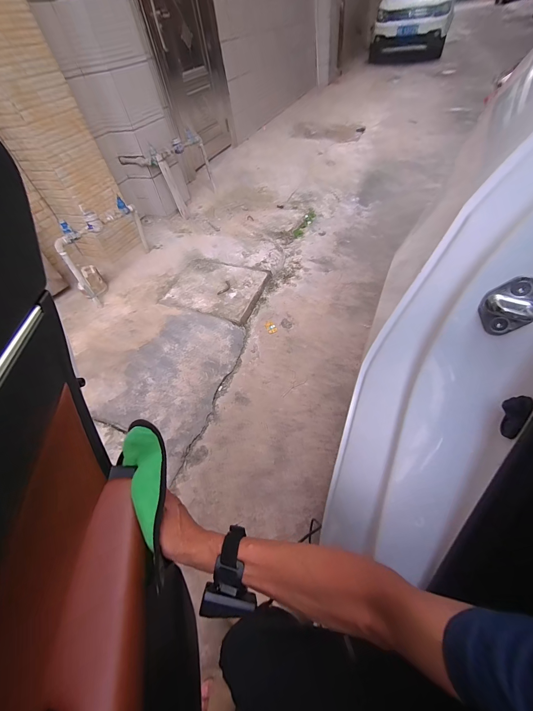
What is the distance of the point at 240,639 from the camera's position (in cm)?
44.4

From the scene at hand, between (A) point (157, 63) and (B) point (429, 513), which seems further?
(A) point (157, 63)

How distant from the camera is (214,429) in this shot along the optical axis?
112.9cm

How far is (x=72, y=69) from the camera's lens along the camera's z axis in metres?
1.55

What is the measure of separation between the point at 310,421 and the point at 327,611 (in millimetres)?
825

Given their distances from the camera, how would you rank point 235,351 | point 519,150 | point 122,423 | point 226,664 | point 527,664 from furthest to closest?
point 235,351 → point 122,423 → point 226,664 → point 519,150 → point 527,664

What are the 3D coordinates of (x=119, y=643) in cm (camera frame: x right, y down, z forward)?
(-15.2, 29.6, 28.3)

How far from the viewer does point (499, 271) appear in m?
0.29

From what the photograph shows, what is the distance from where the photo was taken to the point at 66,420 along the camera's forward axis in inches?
13.04

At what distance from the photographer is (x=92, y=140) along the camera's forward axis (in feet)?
4.93

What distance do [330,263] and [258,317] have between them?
0.63 m

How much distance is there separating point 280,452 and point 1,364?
922 millimetres

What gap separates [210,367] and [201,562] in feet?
3.19

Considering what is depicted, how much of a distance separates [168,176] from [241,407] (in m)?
1.78

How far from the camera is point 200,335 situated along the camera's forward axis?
4.499ft

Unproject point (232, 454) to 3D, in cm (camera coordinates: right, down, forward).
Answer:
(-13.0, 38.3, 105.9)

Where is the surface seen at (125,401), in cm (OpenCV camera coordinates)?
(-59.7, 19.5, 116.6)

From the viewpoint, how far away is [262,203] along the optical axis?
2.33 m

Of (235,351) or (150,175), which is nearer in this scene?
(235,351)

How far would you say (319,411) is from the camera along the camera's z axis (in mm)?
1136

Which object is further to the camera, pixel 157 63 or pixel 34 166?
pixel 157 63

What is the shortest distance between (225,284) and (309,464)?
42.64 inches

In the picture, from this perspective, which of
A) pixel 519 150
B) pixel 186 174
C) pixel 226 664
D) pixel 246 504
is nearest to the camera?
pixel 519 150
